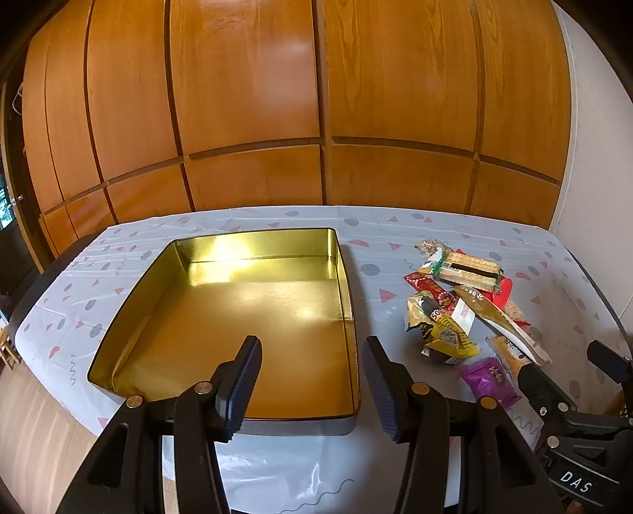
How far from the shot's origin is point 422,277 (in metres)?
0.334

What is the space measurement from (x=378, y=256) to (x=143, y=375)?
1.275 feet

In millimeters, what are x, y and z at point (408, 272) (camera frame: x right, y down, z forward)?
(151, -5, 362)

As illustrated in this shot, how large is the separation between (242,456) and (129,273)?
1.388ft

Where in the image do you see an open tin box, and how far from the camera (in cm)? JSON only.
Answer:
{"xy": [343, 276], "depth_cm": 27.6}

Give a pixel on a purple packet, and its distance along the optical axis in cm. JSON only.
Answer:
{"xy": [488, 381], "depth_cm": 17.4}

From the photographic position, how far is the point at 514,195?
49.0 centimetres

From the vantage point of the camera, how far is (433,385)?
21.2 cm

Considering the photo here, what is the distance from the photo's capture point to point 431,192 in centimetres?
53.9

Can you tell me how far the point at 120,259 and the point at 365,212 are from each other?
23.39 inches

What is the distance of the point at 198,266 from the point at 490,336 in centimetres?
46.2

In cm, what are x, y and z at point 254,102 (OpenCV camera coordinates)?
(-13.1, -40.0, 44.4)

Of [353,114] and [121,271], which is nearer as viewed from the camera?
[121,271]

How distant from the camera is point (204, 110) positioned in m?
0.456

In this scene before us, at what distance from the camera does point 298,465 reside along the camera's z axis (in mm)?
161

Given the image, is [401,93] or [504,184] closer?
[401,93]

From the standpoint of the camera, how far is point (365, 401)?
206 millimetres

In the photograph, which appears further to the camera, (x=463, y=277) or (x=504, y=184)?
(x=504, y=184)

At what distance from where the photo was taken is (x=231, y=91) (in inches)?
16.72
